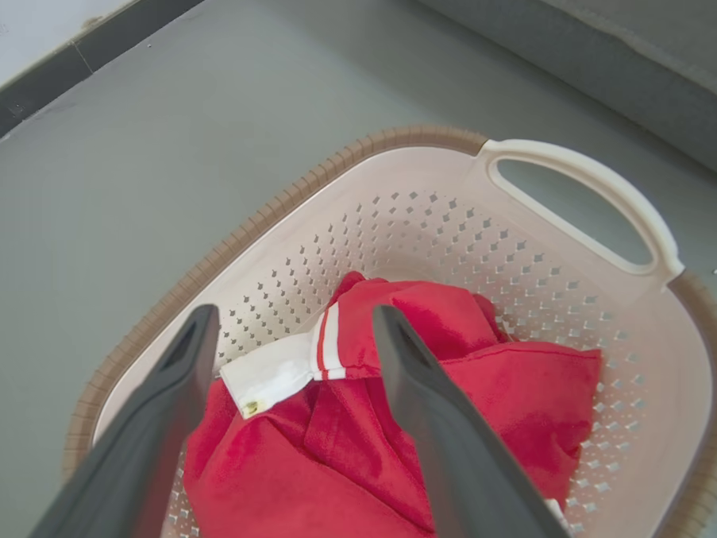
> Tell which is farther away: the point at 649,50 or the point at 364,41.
The point at 364,41
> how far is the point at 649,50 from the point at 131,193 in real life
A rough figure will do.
Roughly 52 centimeters
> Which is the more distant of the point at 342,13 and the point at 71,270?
The point at 342,13
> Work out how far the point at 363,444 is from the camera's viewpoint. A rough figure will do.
Roughly 21 centimeters
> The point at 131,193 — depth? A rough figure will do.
Roughly 44 centimeters
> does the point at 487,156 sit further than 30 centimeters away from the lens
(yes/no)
No
